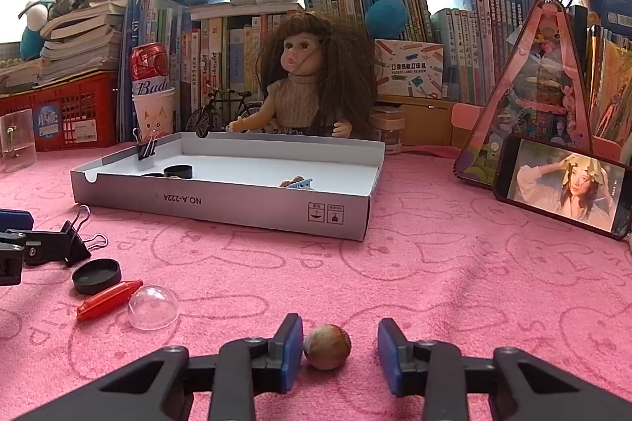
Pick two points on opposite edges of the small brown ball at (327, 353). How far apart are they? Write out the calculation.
Actual size ~ 2.0 cm
Edge pixels: (327, 324), (327, 370)
Size in the image = 370 - 324 = 46 px
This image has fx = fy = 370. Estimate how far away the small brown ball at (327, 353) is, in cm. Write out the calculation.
Depth = focal length * actual size / size in the image = 370 * 2.0 / 46 = 16.1 cm
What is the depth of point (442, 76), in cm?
57.1
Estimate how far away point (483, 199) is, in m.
0.393
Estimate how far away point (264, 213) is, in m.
0.280
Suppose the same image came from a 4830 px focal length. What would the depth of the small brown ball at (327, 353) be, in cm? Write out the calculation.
Depth = focal length * actual size / size in the image = 4830 * 2.0 / 46 = 210.0 cm
